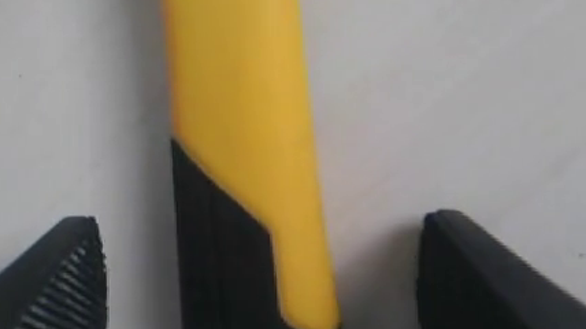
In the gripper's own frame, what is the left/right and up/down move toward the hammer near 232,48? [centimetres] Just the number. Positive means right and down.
(-0.6, -3.9)
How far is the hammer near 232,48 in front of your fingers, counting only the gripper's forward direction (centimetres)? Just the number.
0.5
